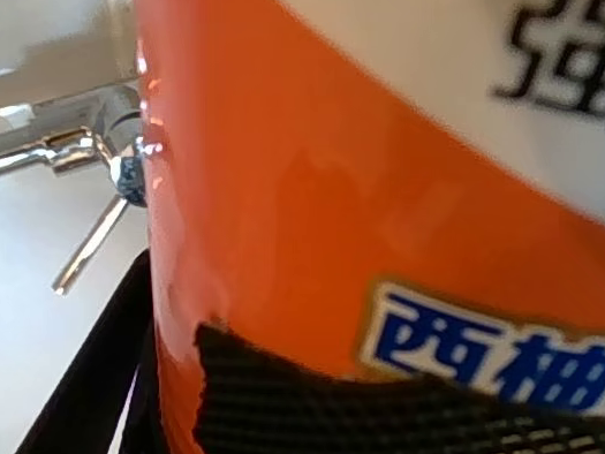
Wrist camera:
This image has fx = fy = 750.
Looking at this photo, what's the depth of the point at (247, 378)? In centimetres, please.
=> 6.7 cm
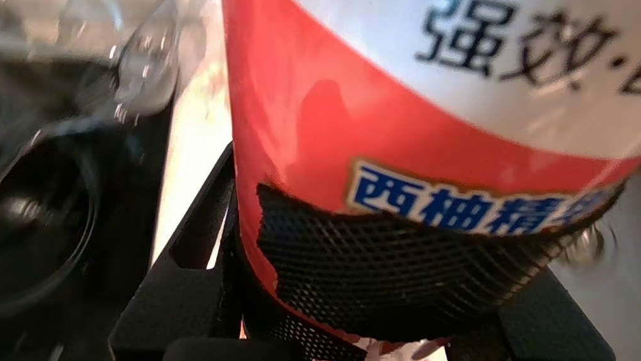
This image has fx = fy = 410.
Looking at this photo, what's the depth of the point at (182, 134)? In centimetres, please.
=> 44.8 cm
